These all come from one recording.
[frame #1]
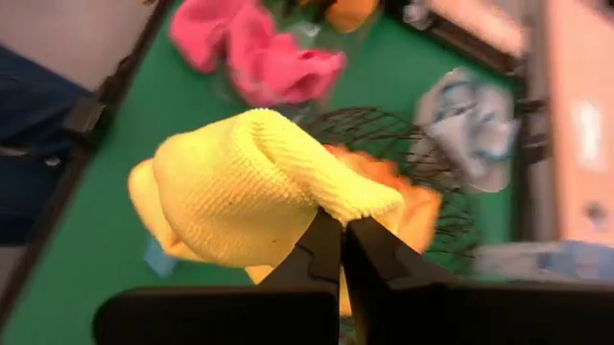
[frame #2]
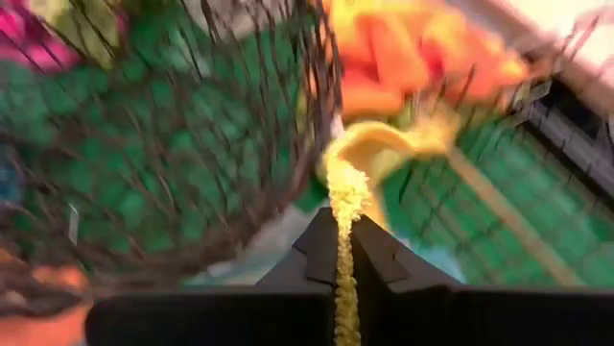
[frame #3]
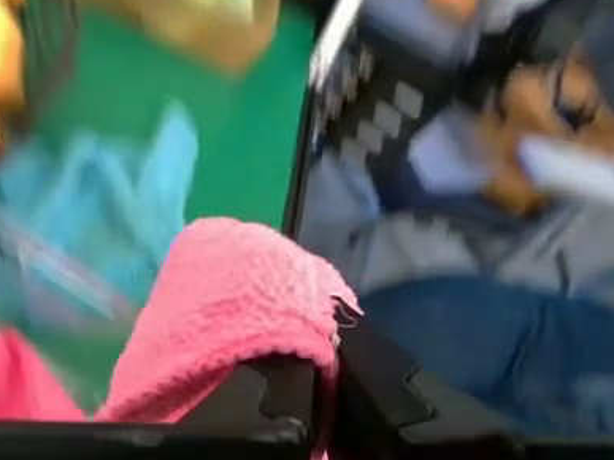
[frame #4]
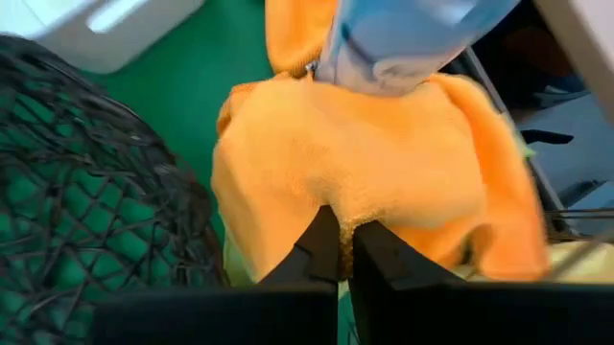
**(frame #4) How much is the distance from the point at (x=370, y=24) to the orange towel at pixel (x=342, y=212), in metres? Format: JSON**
{"estimate_m": 0.066}

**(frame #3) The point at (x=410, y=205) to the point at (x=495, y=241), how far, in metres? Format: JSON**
{"estimate_m": 0.276}

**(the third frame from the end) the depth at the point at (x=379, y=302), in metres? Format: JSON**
{"estimate_m": 0.066}

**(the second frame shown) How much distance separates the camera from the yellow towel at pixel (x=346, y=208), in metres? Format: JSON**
{"estimate_m": 0.093}

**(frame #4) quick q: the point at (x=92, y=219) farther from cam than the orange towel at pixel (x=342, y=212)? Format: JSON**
{"estimate": true}

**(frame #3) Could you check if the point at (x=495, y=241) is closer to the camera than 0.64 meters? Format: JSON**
{"estimate": false}

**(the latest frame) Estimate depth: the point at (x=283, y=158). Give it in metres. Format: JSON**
{"estimate_m": 0.123}

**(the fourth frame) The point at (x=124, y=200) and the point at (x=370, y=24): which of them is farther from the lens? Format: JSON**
{"estimate": "point at (x=124, y=200)"}

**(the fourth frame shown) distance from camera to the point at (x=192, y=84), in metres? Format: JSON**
{"estimate_m": 0.252}

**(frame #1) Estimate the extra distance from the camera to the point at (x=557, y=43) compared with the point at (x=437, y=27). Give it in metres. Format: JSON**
{"estimate_m": 0.130}

